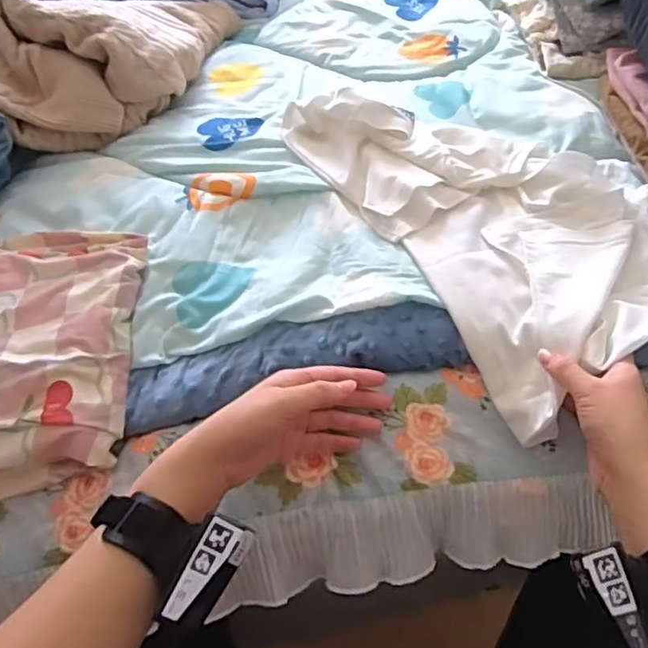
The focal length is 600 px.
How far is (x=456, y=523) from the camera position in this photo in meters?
0.53

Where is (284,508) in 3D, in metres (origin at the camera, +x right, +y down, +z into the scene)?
(-0.028, 0.151, 0.538)

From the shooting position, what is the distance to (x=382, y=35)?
883 millimetres

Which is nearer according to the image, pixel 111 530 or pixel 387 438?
pixel 111 530

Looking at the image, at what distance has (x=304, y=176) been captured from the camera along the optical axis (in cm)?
69.6

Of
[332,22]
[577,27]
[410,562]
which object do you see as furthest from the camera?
[332,22]

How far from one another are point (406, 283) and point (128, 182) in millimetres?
365

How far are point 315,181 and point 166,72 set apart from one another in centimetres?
27.4

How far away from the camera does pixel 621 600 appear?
1.263ft

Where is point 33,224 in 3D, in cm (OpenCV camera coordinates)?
(-30.8, -11.4, 70.6)

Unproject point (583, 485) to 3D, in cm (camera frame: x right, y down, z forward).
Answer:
(22.4, 13.7, 50.9)

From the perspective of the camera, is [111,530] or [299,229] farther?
[299,229]

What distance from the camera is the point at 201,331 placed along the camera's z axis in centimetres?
60.6

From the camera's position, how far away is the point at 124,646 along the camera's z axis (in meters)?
0.42

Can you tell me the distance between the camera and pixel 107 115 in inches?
30.97

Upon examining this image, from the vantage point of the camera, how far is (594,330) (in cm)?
49.7

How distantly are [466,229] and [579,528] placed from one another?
300 mm

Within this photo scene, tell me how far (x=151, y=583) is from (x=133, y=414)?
6.94 inches

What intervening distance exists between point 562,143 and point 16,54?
67.9cm

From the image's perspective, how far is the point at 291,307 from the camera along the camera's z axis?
587 mm

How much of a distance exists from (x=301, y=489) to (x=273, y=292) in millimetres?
185

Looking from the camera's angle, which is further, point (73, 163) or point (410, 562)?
point (73, 163)

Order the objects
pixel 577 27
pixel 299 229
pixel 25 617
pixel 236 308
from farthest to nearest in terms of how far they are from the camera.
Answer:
pixel 577 27, pixel 299 229, pixel 236 308, pixel 25 617
